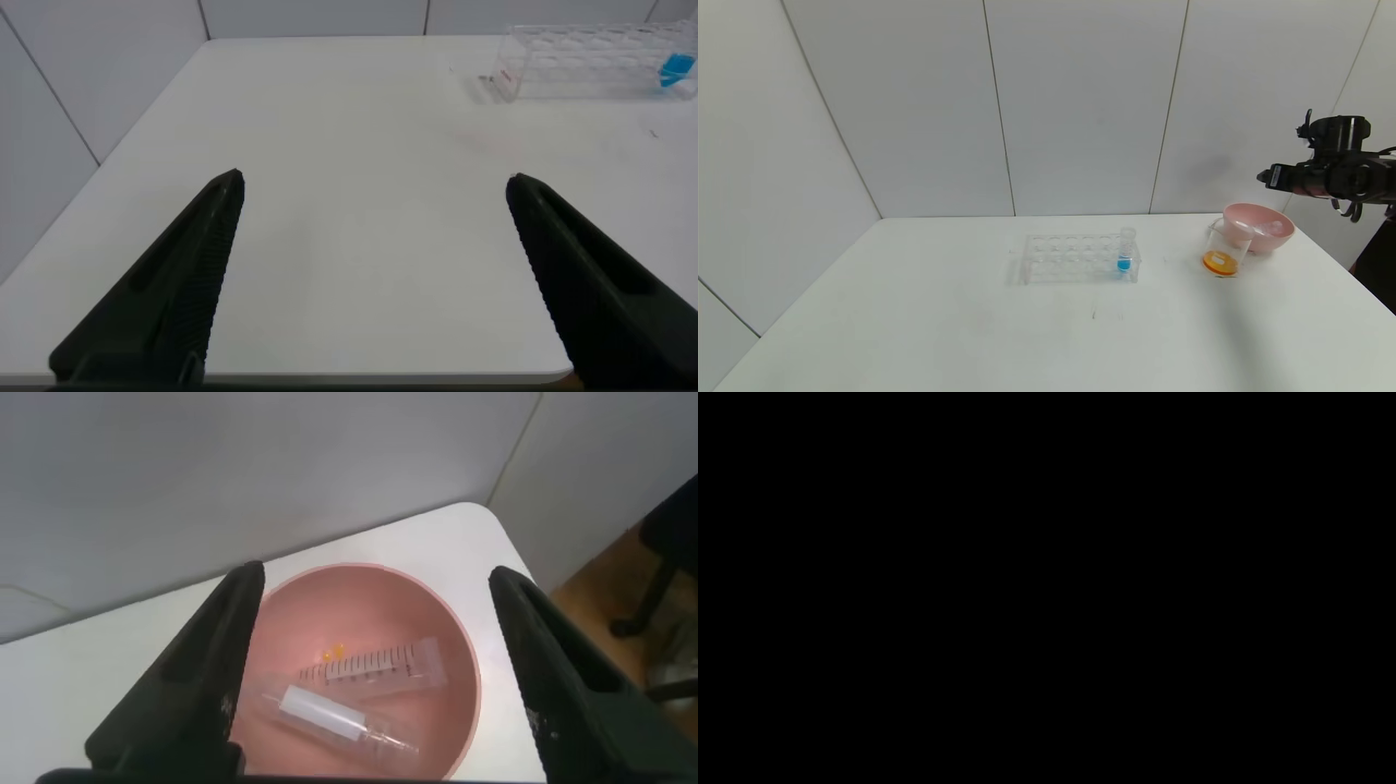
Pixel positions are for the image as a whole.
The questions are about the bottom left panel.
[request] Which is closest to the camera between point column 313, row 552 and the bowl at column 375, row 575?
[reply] bowl at column 375, row 575
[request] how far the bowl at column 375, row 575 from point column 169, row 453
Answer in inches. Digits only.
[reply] 5.5
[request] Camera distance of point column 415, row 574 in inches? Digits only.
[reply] 12.1
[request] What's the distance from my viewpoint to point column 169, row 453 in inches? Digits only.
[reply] 7.6
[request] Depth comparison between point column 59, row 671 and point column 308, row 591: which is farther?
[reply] point column 59, row 671
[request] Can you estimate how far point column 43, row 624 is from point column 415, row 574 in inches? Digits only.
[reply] 12.9
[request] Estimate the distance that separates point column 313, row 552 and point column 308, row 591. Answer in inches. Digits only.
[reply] 3.4
